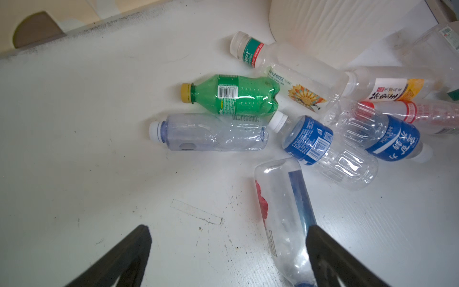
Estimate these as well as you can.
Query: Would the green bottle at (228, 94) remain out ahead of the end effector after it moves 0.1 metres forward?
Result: yes
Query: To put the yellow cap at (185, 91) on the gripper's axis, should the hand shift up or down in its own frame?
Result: up
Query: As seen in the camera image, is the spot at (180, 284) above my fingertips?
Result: no
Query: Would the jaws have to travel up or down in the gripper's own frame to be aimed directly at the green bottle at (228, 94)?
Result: up
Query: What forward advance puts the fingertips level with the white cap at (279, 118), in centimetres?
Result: 17.9
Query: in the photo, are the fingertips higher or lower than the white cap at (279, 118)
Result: lower
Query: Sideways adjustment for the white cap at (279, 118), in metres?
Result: right 0.083
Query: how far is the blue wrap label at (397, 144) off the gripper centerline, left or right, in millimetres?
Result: right 252
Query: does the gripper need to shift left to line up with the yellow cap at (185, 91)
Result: yes
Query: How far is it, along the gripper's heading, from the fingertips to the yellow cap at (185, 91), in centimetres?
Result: 20.6
